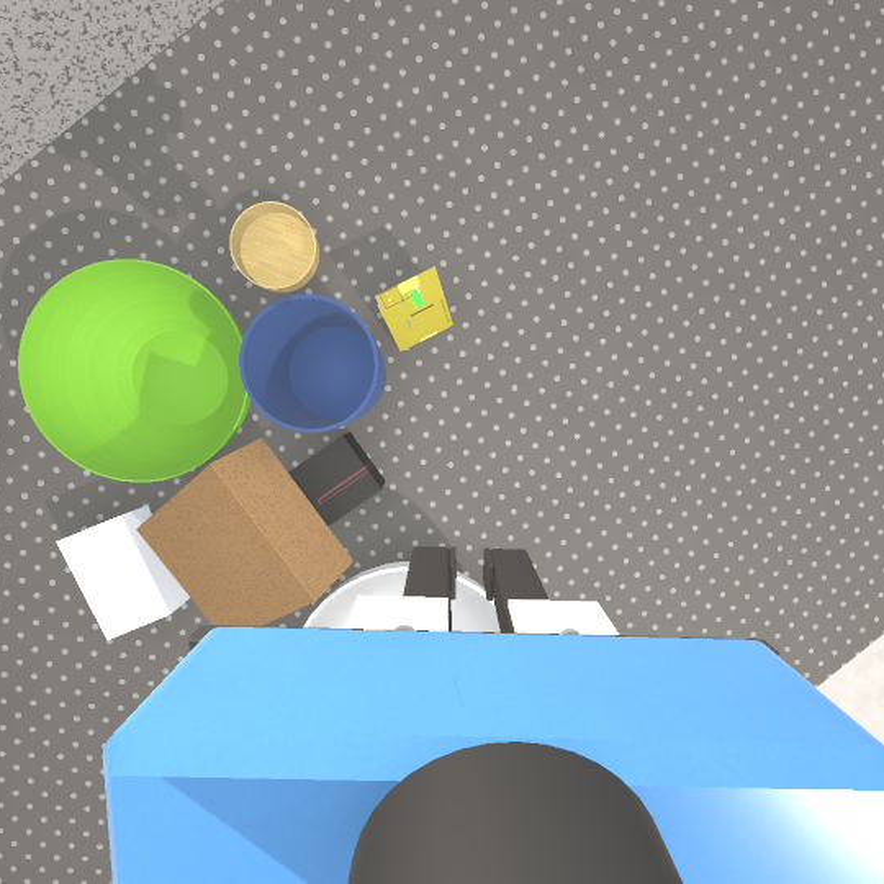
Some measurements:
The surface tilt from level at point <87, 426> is 59°.
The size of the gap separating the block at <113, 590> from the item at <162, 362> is 4 cm.
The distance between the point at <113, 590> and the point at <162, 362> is 18 cm.
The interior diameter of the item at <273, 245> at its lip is 6 cm.
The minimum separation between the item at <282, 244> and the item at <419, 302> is 6 cm.
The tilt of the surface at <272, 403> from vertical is 2°.
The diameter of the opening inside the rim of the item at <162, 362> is 15 cm.
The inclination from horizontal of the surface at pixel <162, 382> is 0°.
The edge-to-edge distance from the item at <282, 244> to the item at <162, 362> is 3 cm.
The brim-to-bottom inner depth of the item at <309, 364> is 9 cm.
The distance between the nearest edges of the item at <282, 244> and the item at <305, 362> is 3 cm.
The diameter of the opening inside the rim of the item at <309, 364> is 8 cm.
